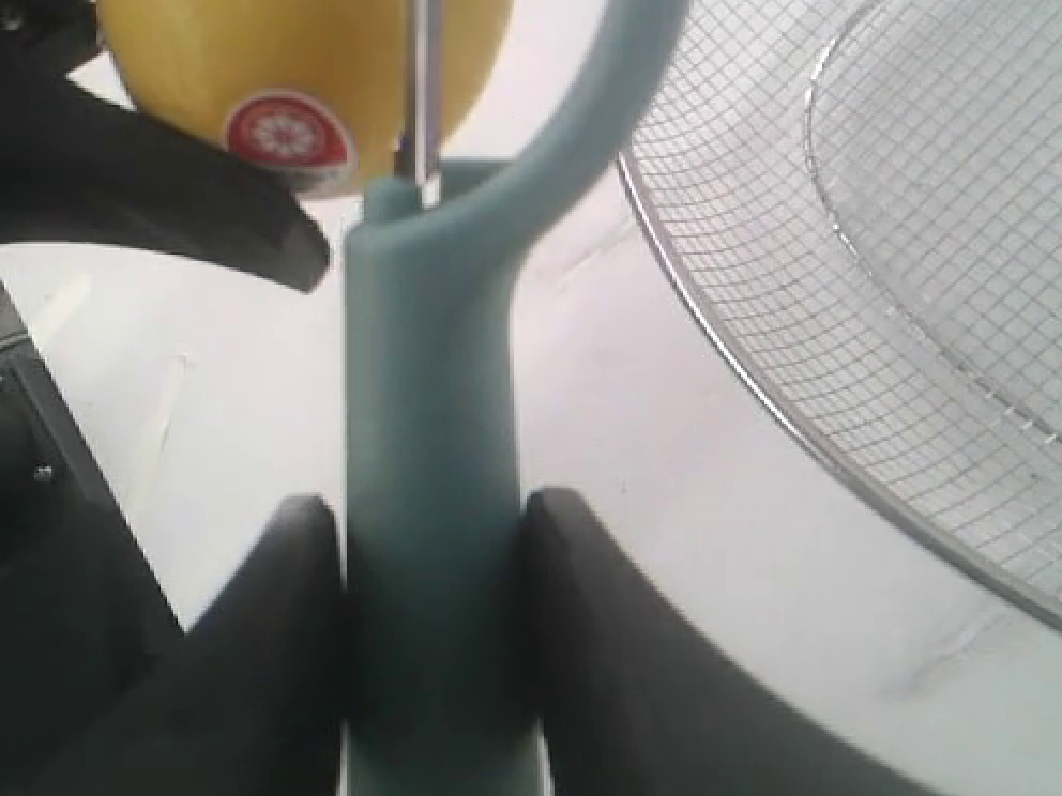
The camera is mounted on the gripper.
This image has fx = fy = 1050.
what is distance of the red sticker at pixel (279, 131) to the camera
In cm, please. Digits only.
12.9
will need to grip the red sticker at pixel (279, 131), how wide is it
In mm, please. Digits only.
16
